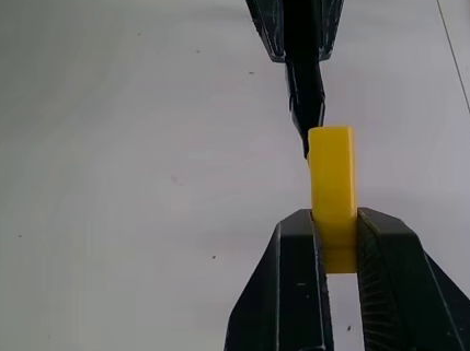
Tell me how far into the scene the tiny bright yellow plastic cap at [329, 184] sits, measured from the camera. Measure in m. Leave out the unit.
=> 0.10
